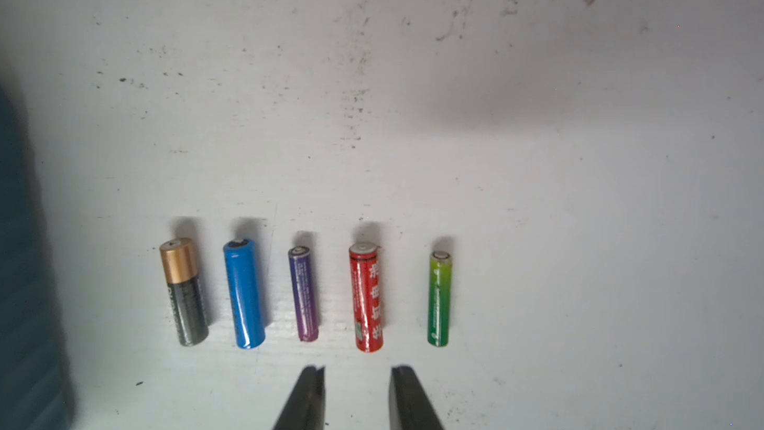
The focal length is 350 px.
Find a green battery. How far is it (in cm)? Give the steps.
Position in the image: (439, 282)
Opposite edges: (437, 346), (441, 251)
Span in pixels = sqrt((441 - 437)^2 + (346 - 251)^2) = 95 px
Physical span ≈ 4.4 cm
Distance from the camera = focal length * physical span / span in pixels = 350 * 4.4 / 95 = 16.2 cm
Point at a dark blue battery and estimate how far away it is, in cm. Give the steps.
Position in the image: (240, 262)
Opposite edges: (237, 239), (250, 348)
Span in pixels = sqrt((250 - 237)^2 + (348 - 239)^2) = 110 px
Physical span ≈ 5.0 cm
Distance from the camera = focal length * physical span / span in pixels = 350 * 5.0 / 110 = 15.9 cm
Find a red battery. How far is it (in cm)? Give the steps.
Position in the image: (363, 254)
Opposite edges: (362, 242), (371, 352)
Span in pixels = sqrt((371 - 362)^2 + (352 - 242)^2) = 110 px
Physical span ≈ 4.9 cm
Distance from the camera = focal length * physical span / span in pixels = 350 * 4.9 / 110 = 15.6 cm
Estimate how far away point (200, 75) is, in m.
0.15
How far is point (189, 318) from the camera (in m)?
0.17
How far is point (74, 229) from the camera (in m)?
0.17
